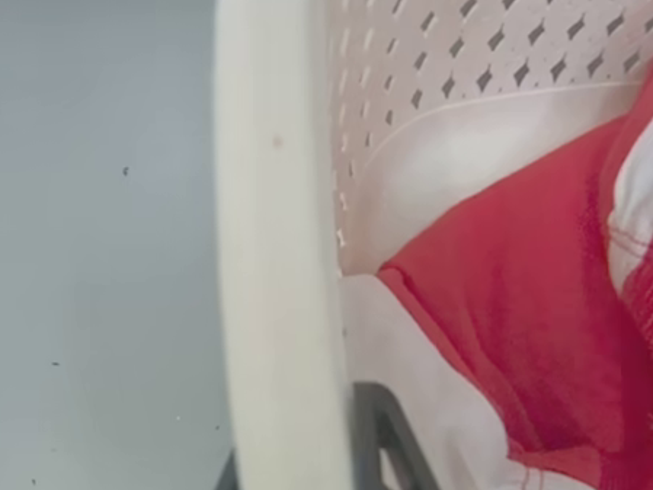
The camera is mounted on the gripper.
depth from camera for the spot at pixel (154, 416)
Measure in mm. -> about 241 mm
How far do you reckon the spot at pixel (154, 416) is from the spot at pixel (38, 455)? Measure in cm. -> about 4.1 cm
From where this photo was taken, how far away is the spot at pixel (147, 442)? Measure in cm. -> about 23.9 cm
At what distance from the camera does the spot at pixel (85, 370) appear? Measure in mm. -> about 244 mm
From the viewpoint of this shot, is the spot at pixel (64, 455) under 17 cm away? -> no
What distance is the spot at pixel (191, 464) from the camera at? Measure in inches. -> about 9.4 in
